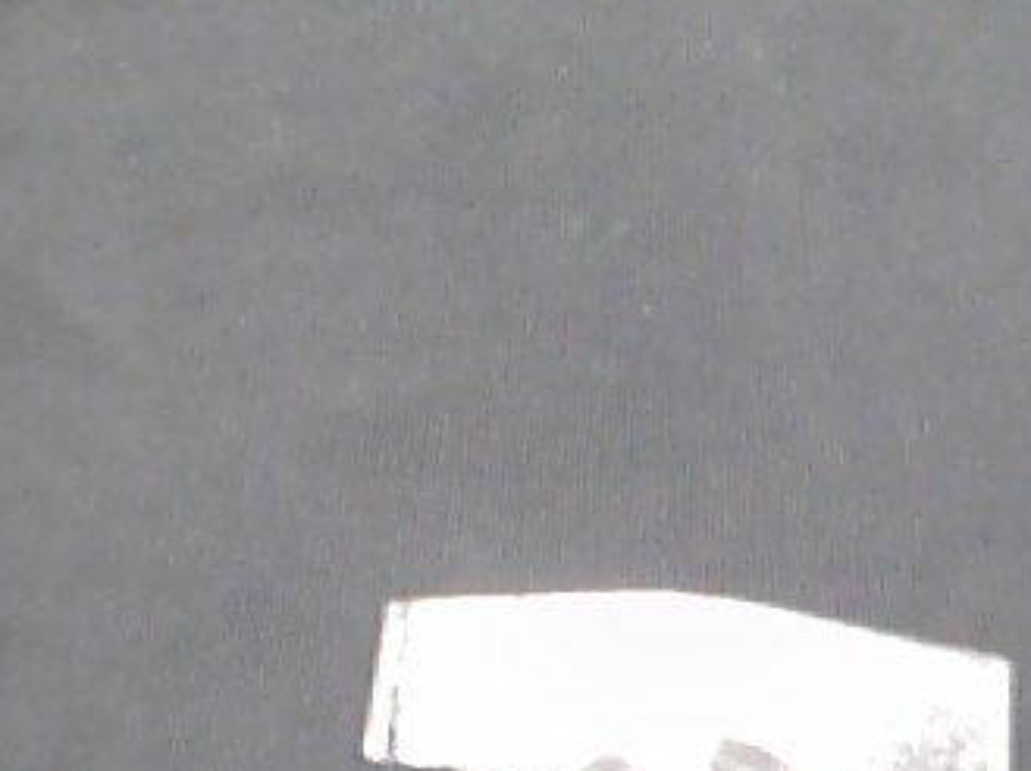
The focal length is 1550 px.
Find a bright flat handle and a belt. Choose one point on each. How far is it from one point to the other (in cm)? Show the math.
Bright flat handle: at (694, 700), depth ≈ 13.9 cm
Belt: at (587, 224), depth ≈ 58.2 cm
Offset in the image plane ≈ 12.8 cm
Depth offset = 58.2 − 13.9 = 44.3 cm
Distance = √(offset in the image plane² + depth offset²) = √(12.8² + 44.3²) = 46.1 cm
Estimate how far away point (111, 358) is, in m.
0.522
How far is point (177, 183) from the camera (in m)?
0.597
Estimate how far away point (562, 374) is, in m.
0.521
